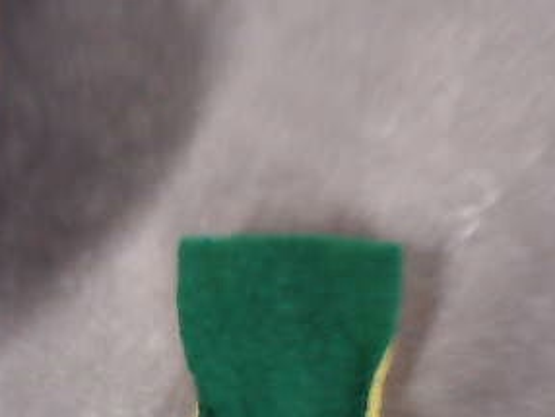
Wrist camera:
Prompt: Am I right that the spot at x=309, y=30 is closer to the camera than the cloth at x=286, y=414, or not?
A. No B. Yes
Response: A

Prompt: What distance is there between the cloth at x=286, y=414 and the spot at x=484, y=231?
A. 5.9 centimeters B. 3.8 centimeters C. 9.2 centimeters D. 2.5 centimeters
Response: C

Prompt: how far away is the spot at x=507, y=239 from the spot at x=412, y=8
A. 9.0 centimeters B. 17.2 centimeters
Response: A

